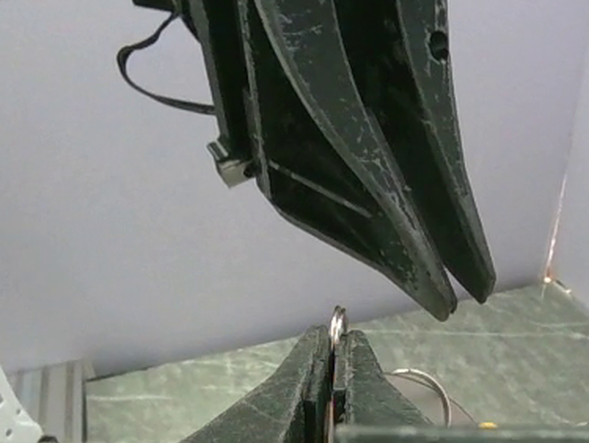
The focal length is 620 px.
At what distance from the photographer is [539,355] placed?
2.649 ft

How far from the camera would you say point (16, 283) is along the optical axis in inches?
30.57

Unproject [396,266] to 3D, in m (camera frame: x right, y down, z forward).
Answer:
(0.034, 0.015, 0.201)

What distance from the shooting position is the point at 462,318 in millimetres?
890

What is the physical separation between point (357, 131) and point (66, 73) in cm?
58.3

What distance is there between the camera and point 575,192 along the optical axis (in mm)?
912

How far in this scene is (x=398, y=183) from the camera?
187 mm

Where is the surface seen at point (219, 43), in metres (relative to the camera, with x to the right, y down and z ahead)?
(-0.022, -0.054, 0.196)

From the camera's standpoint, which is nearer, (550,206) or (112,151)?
(112,151)

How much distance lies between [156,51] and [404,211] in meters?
0.574

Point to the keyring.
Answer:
(338, 316)

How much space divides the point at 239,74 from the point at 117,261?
0.632 m

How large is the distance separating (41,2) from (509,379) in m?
0.686

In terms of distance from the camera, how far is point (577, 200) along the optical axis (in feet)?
2.986

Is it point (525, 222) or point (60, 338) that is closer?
point (60, 338)

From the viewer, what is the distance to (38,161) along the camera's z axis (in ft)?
2.368

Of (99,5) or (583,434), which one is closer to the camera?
(583,434)

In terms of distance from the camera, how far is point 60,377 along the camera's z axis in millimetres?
815
